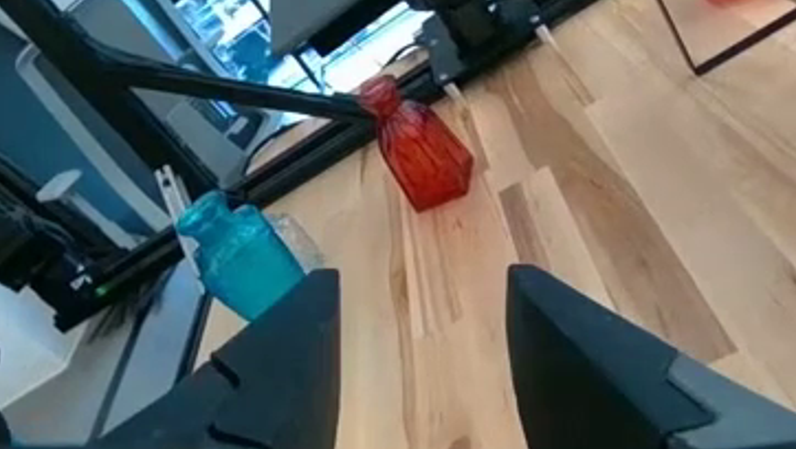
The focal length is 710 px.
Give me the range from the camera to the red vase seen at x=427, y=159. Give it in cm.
Looking through the camera, the red vase seen at x=427, y=159 is about 58.8 cm away.
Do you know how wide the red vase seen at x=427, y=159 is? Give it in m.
To grasp the red vase seen at x=427, y=159, the gripper must open about 0.057 m.
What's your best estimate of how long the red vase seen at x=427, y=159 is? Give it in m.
The true length of the red vase seen at x=427, y=159, not its pixel size, is 0.116 m.
